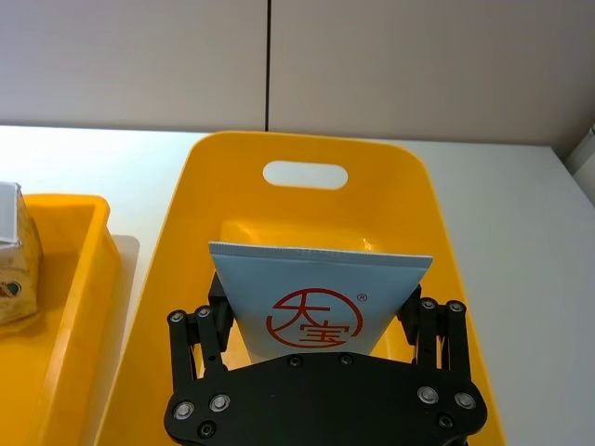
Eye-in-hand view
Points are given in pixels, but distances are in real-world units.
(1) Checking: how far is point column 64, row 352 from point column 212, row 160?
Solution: Straight line: 18.3cm.
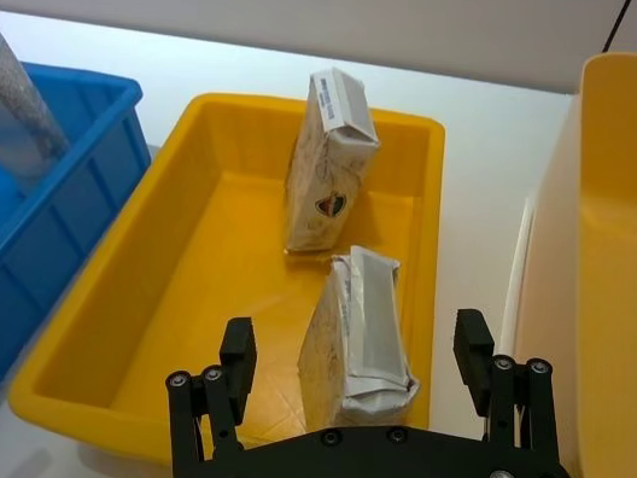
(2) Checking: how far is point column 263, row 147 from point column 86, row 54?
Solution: Straight line: 26.9cm.
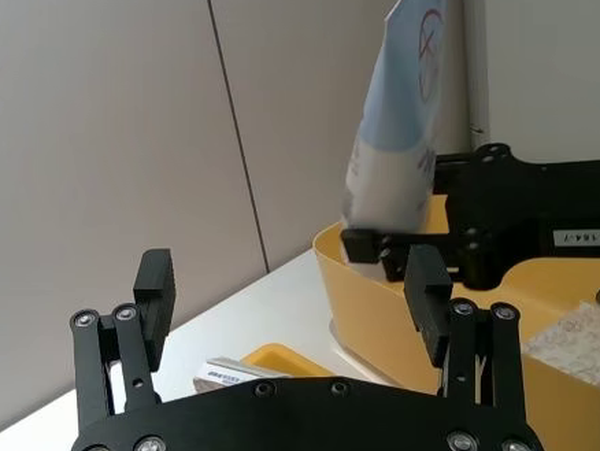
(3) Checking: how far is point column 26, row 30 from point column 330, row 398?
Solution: Straight line: 43.6cm.
